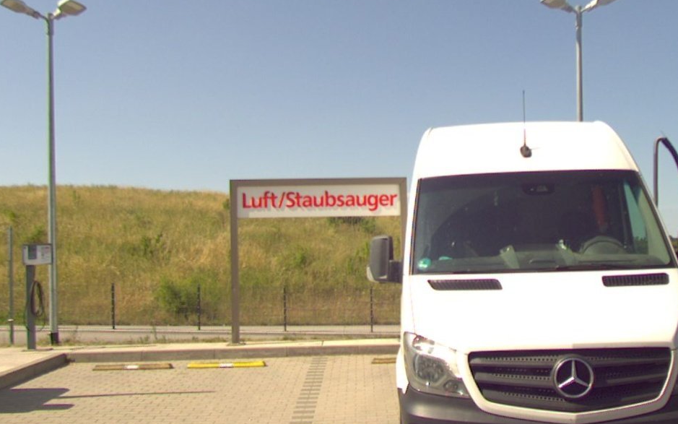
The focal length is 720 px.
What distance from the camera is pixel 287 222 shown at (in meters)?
10.6

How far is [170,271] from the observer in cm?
3423

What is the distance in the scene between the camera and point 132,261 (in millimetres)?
36614

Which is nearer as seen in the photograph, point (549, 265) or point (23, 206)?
point (549, 265)

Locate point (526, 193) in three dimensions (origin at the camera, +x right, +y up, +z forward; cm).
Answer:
(156, 15, 593)

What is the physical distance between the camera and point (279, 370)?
9.36 meters

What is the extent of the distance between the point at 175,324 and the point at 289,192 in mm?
18054

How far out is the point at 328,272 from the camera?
115 ft

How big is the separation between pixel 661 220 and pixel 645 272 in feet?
2.12

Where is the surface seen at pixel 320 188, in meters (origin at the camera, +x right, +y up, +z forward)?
(-0.25, 0.32, 10.58)

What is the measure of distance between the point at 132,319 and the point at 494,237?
84.6 feet

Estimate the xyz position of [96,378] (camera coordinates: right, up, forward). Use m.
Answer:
(-3.04, -2.05, 9.20)

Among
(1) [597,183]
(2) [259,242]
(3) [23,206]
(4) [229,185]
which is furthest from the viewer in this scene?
(3) [23,206]

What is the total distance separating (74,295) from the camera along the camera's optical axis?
104 ft

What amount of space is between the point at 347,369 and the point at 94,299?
2456cm

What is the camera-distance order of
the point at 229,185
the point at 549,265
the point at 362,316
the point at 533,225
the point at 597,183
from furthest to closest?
the point at 362,316
the point at 229,185
the point at 533,225
the point at 597,183
the point at 549,265

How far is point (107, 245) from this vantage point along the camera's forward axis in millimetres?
37847

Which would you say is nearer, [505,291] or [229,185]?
[505,291]

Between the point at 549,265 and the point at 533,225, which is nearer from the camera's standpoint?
the point at 549,265

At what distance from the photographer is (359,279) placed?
117ft

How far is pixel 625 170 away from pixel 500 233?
1221 mm

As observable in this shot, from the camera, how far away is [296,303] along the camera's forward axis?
106 feet

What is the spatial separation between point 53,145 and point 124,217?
34.5 meters
